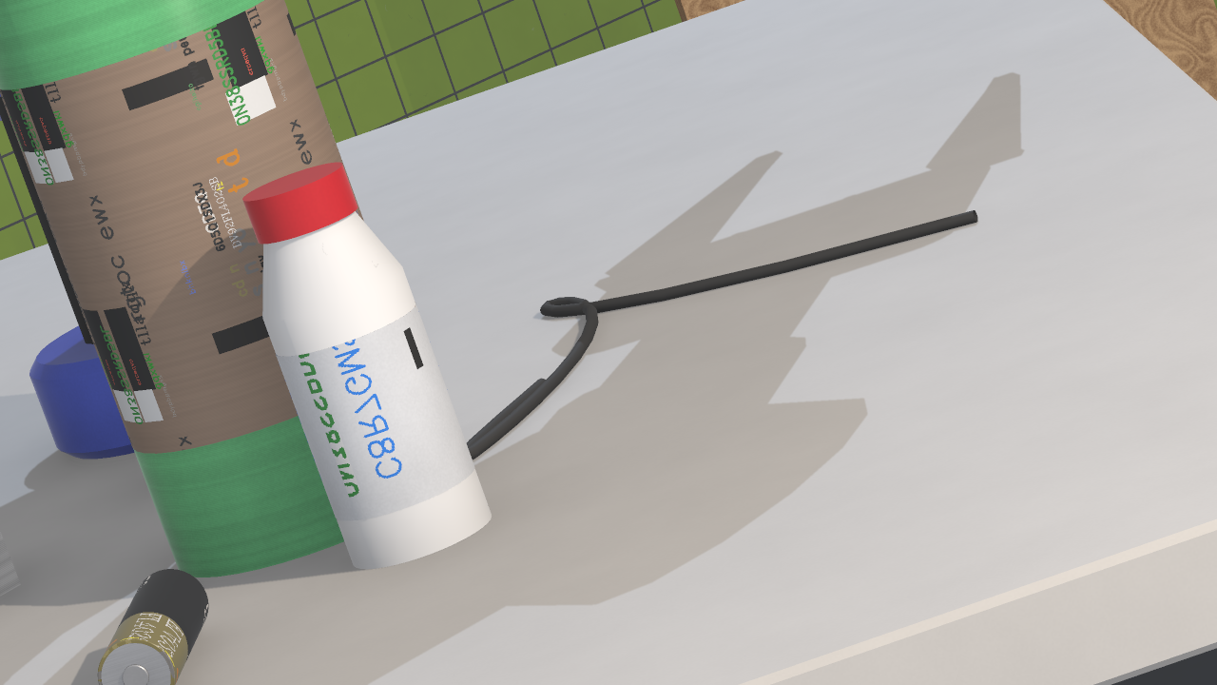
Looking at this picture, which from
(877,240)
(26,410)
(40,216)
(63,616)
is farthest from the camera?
(26,410)

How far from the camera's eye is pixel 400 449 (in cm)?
141.3

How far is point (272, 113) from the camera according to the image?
1.456 m

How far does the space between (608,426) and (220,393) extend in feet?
0.392

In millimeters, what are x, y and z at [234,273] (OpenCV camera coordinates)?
(-108, -20, 1452)

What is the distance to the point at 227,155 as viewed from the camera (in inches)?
57.00

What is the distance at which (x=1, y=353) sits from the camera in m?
1.986

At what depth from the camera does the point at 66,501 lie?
1.663m

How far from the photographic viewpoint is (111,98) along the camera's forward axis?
1.441 meters

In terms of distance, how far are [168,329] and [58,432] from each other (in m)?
0.273

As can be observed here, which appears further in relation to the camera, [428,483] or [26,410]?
[26,410]

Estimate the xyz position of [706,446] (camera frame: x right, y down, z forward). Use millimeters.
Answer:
(28, 30, 1431)

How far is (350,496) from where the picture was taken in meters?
1.419

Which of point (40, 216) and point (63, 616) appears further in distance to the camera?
point (40, 216)

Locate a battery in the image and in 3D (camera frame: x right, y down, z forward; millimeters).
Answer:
(156, 631), at (-123, 78, 1360)

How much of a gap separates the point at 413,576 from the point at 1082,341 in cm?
19.8

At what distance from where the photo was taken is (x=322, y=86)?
14.642ft

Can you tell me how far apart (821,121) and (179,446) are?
45.9cm
